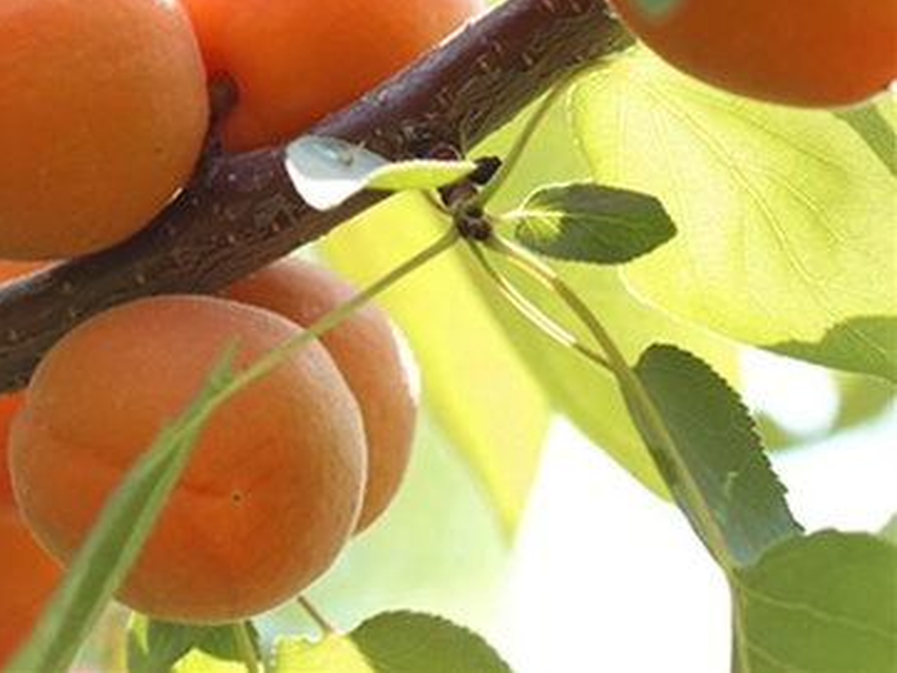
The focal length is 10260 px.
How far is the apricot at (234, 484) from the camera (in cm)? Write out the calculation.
Edges: (7, 458), (366, 458)
True span ≈ 4.6 cm
Span in pixels = 366 - 7 = 359 px
Depth = focal length * true span / span in pixels = 10260 * 4.6 / 359 = 131.5 cm
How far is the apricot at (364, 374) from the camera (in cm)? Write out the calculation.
Edges: (259, 269), (390, 503)
True span ≈ 3.5 cm
Span in pixels = sqrt((390 - 259)^2 + (503 - 269)^2) = 268 px
Depth = focal length * true span / span in pixels = 10260 * 3.5 / 268 = 134.0 cm
